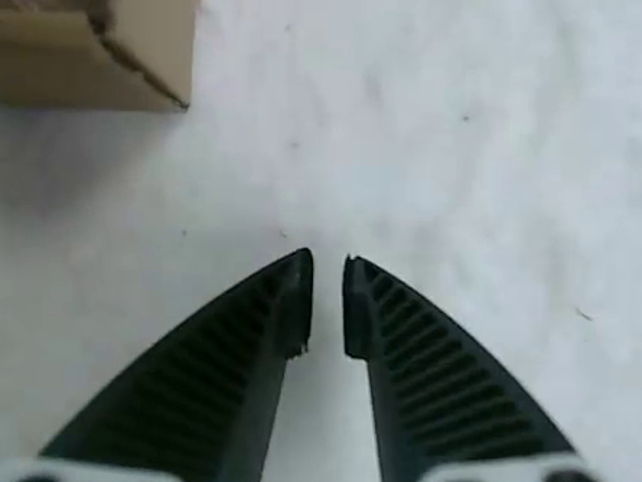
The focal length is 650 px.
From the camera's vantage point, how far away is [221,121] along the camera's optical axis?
187 millimetres

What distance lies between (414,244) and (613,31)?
0.090 m

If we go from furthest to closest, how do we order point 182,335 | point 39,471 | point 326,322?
point 326,322
point 182,335
point 39,471

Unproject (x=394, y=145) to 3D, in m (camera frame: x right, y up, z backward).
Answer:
(0.022, 0.028, -0.189)

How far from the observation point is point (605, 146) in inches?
7.56

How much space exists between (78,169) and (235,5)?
0.214ft

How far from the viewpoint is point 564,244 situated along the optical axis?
0.625 ft

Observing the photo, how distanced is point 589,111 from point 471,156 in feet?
0.129

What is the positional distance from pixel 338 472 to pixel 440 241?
0.229ft

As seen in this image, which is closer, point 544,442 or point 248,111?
point 544,442

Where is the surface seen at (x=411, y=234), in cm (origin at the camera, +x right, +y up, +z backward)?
(2.6, 0.2, -18.8)

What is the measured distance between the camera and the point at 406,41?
19.0 cm

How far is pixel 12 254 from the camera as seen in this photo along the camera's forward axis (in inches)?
7.25

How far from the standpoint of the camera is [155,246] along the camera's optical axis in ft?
0.606

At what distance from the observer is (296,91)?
0.188m

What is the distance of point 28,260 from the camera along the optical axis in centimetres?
18.4

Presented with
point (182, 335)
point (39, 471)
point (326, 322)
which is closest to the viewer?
point (39, 471)

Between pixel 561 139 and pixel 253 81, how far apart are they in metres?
0.094

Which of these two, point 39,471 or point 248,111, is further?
point 248,111

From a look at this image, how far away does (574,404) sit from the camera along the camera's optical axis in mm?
188

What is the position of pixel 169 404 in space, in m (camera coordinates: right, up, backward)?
(-0.022, -0.024, -0.098)

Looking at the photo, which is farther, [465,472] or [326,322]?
[326,322]

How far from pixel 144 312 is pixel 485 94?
0.117 m
